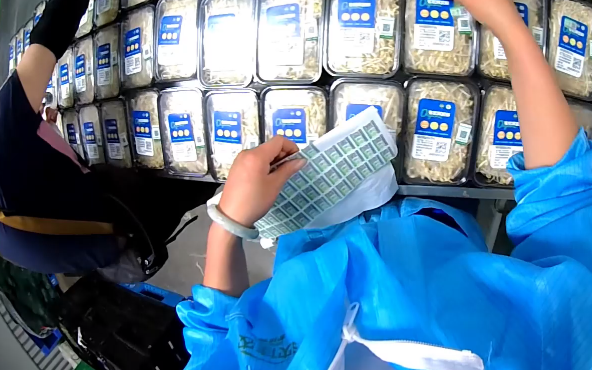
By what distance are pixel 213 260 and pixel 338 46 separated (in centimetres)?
36.1

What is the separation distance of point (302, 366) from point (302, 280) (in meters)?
0.103

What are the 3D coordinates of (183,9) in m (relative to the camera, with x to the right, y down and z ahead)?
(-0.238, -0.324, 0.500)

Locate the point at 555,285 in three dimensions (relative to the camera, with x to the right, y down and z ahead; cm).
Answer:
(16.5, 7.2, 14.2)

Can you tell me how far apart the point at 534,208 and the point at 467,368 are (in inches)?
8.97

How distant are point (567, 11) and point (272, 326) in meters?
0.618

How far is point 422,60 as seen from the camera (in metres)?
0.421

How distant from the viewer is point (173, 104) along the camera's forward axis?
0.582 metres

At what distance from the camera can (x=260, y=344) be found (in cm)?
24.7

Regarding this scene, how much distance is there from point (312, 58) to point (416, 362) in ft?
1.480

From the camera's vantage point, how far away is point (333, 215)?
19.12 inches

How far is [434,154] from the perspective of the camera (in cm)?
45.8

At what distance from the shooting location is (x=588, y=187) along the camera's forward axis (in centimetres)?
21.9

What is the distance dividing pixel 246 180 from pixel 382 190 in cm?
22.4

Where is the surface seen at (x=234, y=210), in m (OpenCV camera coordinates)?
(-0.072, 0.030, 0.354)

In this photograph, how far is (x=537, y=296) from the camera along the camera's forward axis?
0.498ft

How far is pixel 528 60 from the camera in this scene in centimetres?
24.8

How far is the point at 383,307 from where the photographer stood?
0.697ft

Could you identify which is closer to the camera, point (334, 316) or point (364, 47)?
point (334, 316)
